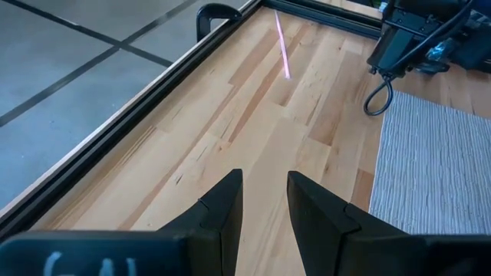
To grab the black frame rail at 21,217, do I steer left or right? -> left
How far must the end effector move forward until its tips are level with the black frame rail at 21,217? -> 116mm ahead.
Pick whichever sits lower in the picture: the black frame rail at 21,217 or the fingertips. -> The black frame rail at 21,217 is lower in the picture.
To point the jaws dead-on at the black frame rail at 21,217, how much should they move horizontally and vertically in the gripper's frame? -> Shift 246mm to the left and 108mm down.
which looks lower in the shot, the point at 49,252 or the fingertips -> The point at 49,252 is lower in the shot.
